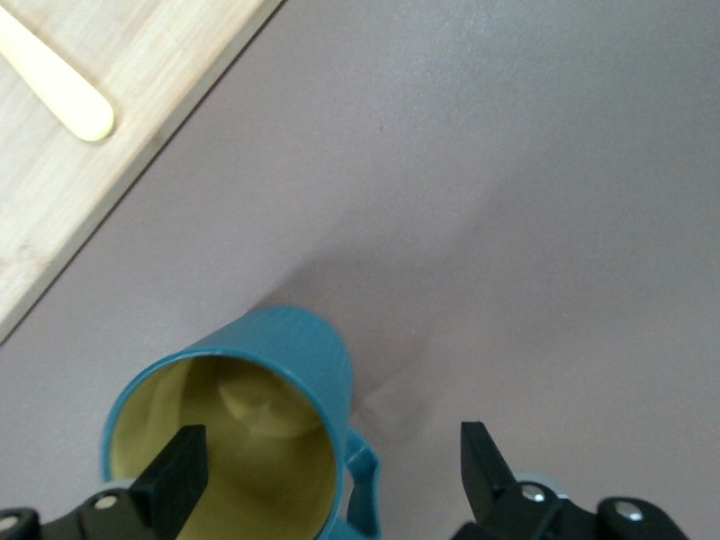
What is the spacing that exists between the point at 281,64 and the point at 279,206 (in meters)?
0.07

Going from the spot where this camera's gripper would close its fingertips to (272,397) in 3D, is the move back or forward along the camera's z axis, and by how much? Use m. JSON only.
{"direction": "forward", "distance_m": 0.064}

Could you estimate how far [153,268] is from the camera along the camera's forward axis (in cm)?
22.8

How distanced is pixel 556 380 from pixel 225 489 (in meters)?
0.17

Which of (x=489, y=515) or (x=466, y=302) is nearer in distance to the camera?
(x=489, y=515)

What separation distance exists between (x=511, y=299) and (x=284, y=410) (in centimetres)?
13.2

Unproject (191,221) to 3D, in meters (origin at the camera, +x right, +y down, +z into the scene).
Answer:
(-0.088, -0.026, 0.224)

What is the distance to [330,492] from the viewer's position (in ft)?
0.56

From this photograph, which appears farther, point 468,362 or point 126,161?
point 468,362

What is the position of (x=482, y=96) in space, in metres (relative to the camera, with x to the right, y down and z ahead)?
(0.060, -0.088, 0.217)

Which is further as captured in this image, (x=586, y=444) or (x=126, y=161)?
(x=586, y=444)

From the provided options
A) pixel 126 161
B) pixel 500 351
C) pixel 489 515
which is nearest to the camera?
pixel 489 515

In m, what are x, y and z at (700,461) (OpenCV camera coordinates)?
(0.181, 0.102, 0.231)

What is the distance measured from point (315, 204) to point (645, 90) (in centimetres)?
17.4

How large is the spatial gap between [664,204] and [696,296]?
51mm

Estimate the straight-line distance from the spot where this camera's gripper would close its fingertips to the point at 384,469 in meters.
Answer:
0.09

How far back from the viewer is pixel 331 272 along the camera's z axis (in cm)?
22.8

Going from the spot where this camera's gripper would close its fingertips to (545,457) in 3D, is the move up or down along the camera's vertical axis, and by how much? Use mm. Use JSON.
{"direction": "down", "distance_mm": 41}

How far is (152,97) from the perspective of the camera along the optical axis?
8.03 inches

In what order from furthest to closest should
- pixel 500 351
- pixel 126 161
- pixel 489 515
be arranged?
pixel 500 351, pixel 126 161, pixel 489 515

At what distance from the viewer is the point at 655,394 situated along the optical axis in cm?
22.9

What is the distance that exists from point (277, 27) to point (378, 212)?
4.11 inches

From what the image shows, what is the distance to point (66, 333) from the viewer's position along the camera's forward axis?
0.23m

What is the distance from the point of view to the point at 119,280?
0.23m

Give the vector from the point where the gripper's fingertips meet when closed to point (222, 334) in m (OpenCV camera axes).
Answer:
(-0.045, -0.035, 0.008)

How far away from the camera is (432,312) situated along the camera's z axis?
22.9 centimetres

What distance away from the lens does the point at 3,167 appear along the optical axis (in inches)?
8.20
